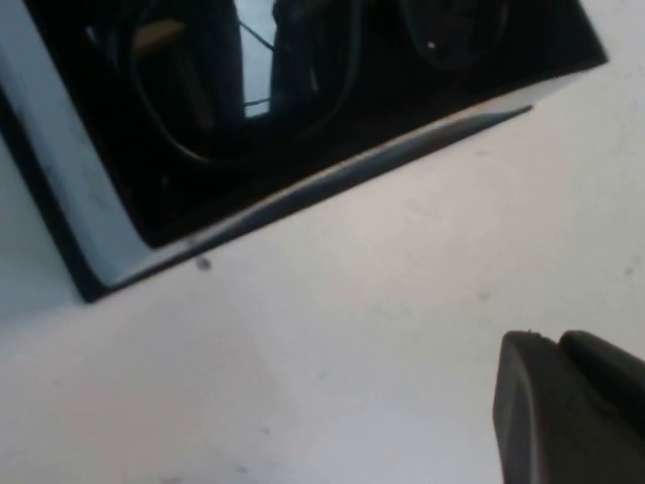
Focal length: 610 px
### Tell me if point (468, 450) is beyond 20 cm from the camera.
No

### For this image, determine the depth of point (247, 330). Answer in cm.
Roughly 14 cm

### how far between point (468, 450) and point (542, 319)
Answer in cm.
Roughly 5 cm

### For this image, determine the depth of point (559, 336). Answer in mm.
Roughly 195 mm

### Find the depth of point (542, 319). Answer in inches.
Roughly 8 in

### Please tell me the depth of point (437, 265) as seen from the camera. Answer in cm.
Roughly 17 cm

